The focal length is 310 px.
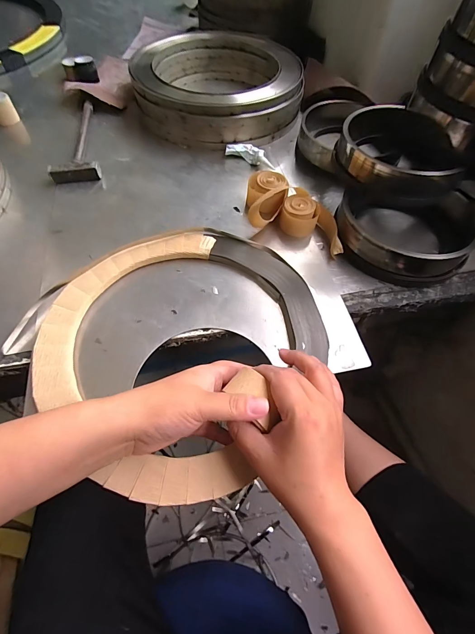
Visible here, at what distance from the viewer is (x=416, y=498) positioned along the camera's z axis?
357mm

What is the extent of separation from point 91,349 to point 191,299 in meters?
0.126

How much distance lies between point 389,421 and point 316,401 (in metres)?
0.885

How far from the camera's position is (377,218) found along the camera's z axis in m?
0.488

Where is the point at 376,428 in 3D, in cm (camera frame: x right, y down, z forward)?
(46.0, 37.0, 102.1)

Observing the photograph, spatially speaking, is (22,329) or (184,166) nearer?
(22,329)

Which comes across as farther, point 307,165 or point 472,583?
point 307,165

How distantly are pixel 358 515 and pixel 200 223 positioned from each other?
1.271 feet

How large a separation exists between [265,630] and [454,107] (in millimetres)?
721

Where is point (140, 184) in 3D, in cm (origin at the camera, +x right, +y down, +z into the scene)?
(-15.4, -21.2, 49.0)

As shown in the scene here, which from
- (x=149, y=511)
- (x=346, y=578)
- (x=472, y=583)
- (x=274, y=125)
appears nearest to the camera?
(x=346, y=578)

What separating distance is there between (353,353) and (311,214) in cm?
20.4

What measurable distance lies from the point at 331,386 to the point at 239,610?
15.96 inches

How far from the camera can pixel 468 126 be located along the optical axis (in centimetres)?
38.9

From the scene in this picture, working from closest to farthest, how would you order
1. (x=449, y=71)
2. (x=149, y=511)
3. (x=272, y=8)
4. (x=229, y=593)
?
1. (x=449, y=71)
2. (x=229, y=593)
3. (x=272, y=8)
4. (x=149, y=511)

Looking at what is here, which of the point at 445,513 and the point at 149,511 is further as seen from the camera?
the point at 149,511

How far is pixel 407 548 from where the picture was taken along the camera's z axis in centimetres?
34.9

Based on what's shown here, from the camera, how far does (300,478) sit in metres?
0.229

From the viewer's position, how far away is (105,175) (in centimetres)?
50.0

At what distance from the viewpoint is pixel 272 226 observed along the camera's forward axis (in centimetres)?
44.9

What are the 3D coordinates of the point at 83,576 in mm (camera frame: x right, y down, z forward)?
(-189, 319, 379)

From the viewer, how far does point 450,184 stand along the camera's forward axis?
0.424 metres

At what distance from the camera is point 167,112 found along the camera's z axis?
0.516 m
